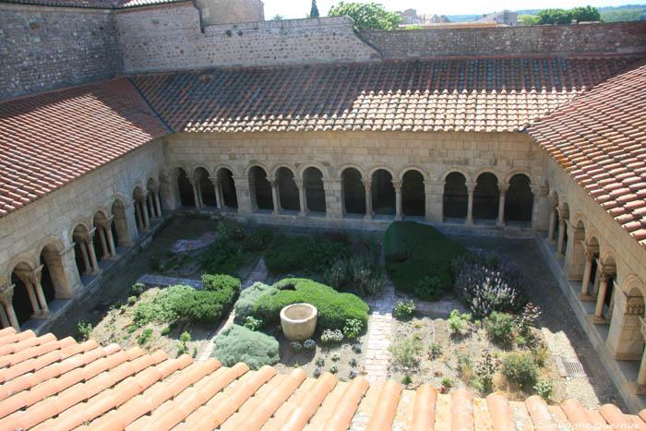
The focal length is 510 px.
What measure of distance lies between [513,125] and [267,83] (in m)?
8.81

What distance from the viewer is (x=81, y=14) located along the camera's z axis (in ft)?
61.4

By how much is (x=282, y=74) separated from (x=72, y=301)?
34.6 feet

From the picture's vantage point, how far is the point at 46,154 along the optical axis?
43.0 feet

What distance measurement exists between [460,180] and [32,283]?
1465 centimetres

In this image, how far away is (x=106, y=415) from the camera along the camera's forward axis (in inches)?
201

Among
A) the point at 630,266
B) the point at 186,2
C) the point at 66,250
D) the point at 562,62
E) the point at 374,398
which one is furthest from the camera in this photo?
the point at 186,2

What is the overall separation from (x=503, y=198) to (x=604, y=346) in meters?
6.75

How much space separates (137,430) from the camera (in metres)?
4.77

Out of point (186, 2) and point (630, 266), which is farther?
point (186, 2)

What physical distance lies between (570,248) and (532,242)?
3.43 meters

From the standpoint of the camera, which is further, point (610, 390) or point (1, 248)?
point (1, 248)

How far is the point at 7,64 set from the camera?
15.4 m

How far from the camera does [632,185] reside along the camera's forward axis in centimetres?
895

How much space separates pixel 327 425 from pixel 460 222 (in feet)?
42.8

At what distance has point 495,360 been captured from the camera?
1053cm

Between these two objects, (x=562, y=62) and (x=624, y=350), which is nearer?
(x=624, y=350)

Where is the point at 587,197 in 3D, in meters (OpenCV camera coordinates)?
(5.84, -0.39, 11.21)

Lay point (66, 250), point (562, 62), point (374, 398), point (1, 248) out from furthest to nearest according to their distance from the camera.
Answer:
point (562, 62) → point (66, 250) → point (1, 248) → point (374, 398)

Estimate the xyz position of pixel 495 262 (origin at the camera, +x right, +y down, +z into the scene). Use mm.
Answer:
(4648, 1271, 13711)

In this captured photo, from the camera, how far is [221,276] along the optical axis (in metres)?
13.9

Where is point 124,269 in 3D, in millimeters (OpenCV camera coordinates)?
(-6148, 1683, 15695)

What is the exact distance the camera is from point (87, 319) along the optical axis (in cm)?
1316
